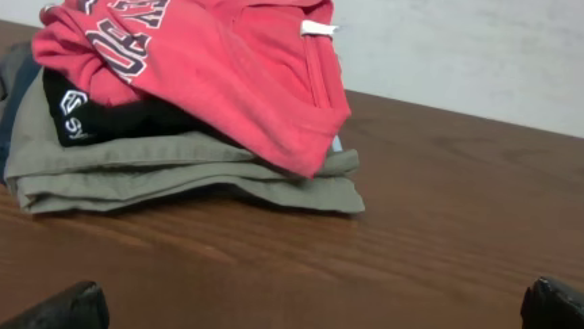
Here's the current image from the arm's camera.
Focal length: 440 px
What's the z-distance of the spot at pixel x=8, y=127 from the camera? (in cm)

33.5 centimeters

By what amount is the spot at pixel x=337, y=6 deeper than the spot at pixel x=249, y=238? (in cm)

20.1 centimeters

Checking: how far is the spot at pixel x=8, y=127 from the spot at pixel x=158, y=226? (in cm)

13.3 centimeters

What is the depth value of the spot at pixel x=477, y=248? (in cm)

38.0 centimeters

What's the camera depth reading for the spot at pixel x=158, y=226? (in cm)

33.7 centimeters

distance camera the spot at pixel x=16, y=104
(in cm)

34.5 centimeters

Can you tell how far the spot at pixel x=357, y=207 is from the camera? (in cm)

37.1 centimeters

